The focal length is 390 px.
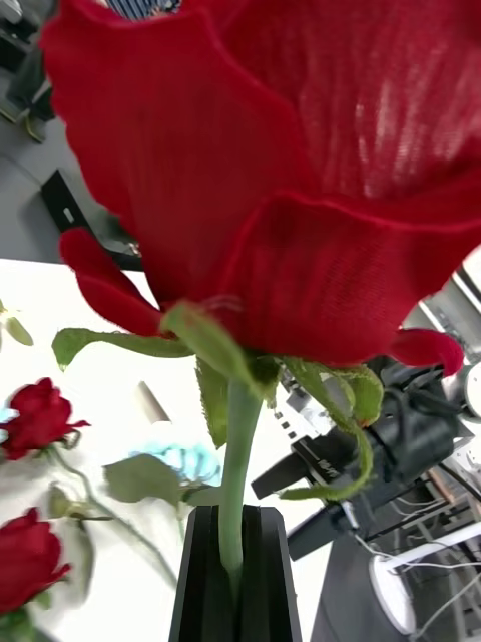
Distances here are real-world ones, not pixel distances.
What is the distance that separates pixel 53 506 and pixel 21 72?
8.970 ft

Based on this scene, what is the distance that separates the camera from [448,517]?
10.985ft

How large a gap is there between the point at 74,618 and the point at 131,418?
26.1 cm

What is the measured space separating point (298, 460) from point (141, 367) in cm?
35.4

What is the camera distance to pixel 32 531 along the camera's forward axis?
31.9 cm

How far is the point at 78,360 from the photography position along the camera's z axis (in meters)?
0.57

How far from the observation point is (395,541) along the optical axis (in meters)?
3.23

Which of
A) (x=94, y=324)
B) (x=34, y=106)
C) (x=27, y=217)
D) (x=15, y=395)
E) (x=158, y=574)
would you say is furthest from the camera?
(x=34, y=106)

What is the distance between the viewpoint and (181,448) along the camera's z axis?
0.52 meters

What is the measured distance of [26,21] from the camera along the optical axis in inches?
107.12

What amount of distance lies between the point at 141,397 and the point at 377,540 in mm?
3063

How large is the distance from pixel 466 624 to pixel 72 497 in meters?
3.11

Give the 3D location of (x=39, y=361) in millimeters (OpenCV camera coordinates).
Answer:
(-261, 53, 513)

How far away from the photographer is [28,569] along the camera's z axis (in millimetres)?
304

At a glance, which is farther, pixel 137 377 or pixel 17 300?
pixel 137 377

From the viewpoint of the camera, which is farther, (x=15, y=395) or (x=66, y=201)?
(x=66, y=201)

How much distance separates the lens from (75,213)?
2105mm

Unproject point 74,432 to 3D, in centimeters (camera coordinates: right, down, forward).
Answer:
(-20.3, 13.9, 48.6)

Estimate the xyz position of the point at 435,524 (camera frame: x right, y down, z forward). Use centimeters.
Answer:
(171.4, 176.8, 338.5)

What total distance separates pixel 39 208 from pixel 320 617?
8.529 feet

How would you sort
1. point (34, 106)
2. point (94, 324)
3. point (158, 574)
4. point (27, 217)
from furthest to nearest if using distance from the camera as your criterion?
point (34, 106) → point (27, 217) → point (94, 324) → point (158, 574)

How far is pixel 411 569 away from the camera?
3063 millimetres

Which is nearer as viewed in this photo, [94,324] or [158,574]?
[158,574]
